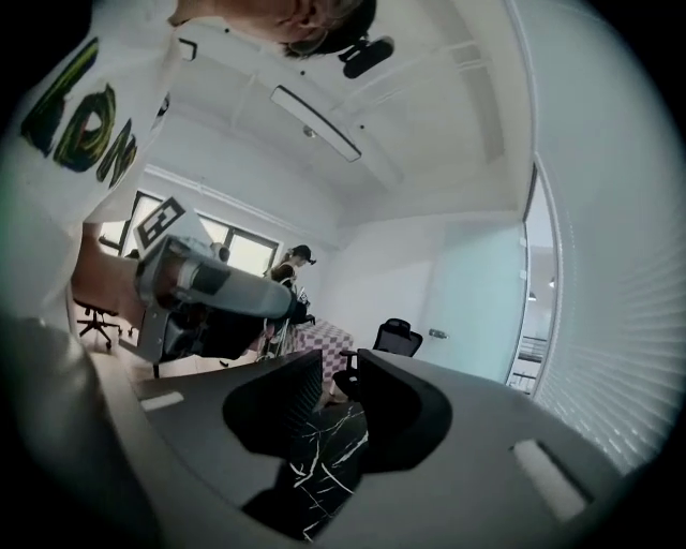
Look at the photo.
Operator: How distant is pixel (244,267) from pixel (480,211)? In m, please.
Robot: 4.010 m.
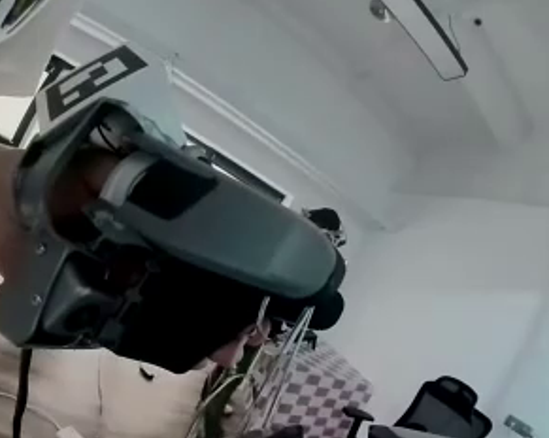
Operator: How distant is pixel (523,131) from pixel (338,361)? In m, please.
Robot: 2.868 m.
